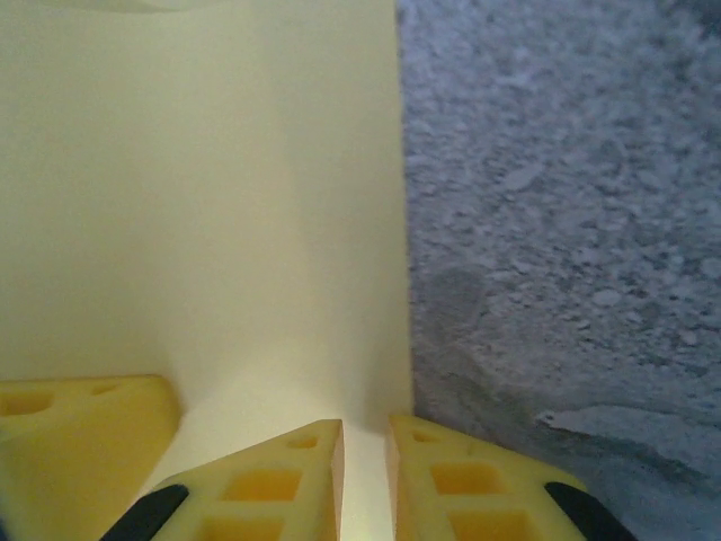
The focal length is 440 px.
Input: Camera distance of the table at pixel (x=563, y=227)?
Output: around 6.1 centimeters
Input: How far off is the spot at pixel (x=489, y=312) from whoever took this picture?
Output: around 7.2 centimeters
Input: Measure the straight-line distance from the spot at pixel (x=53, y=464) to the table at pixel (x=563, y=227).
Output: around 9.4 centimeters
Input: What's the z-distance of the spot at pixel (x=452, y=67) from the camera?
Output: around 6.3 centimeters
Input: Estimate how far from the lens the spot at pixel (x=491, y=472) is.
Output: around 6.9 centimeters
